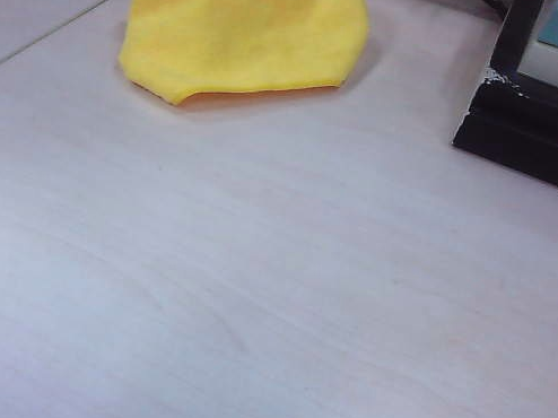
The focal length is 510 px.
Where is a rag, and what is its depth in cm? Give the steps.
Location: (245, 31)
Edge pixels: (124, 38), (366, 38)
Size in the image = 366 − 124 = 242 px
Actual size ≈ 19.5 cm
Distance = focal length × actual size ÷ size in the image = 510 × 19.5 ÷ 242 = 41.1 cm
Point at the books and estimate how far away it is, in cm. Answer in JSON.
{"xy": [537, 85], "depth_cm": 34.6}
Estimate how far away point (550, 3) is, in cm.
33.6
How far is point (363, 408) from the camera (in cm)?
23.6
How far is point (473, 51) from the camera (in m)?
0.471
